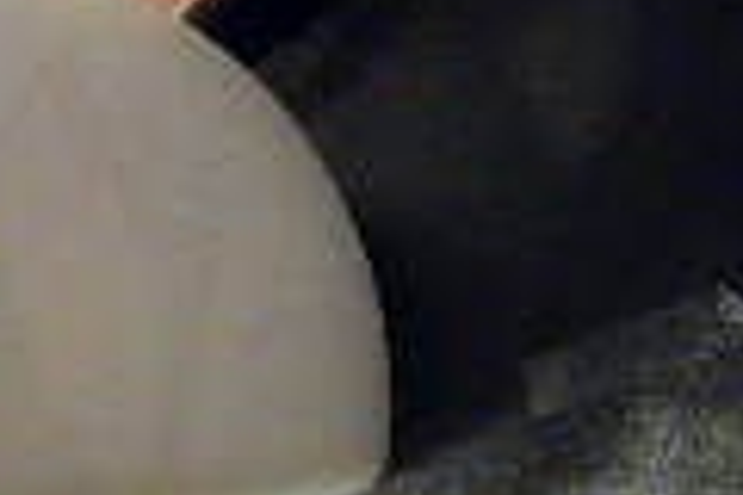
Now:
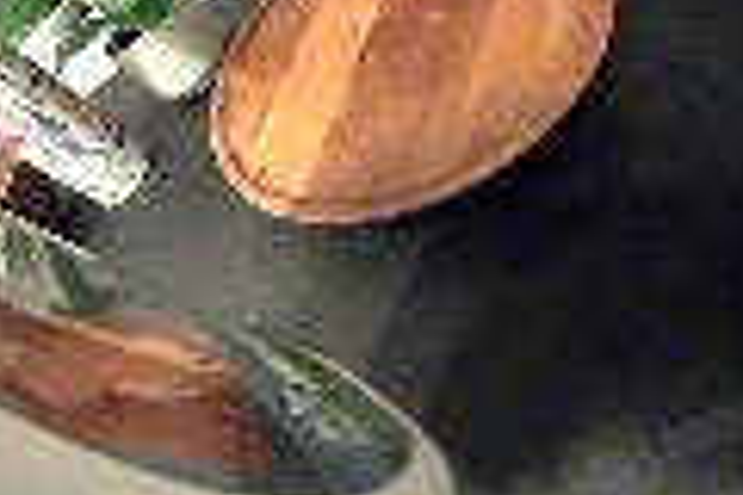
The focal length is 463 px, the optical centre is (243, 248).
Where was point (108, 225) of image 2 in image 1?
out of view
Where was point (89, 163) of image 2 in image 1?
out of view
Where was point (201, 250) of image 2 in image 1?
hidden
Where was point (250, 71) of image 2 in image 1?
out of view
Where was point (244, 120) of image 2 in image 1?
hidden
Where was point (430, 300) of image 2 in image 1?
hidden
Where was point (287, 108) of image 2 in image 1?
out of view
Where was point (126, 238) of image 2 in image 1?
out of view
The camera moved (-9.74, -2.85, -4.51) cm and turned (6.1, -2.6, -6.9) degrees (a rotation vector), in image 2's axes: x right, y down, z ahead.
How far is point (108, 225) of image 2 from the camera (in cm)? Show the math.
Same point in image 1: out of view, so can't triangulate
Estimated depth ≈ 44.3 cm
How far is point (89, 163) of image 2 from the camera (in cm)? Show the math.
Same point in image 1: out of view, so can't triangulate
Estimated depth ≈ 40.4 cm
